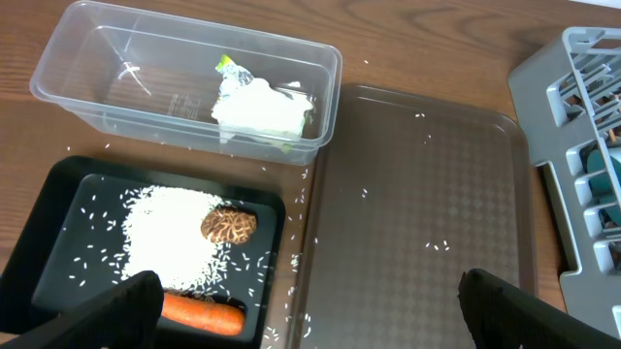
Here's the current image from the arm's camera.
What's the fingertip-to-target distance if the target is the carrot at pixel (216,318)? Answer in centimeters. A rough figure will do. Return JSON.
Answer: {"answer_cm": 28}
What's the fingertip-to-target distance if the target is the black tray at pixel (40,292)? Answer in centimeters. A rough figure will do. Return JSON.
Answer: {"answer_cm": 40}
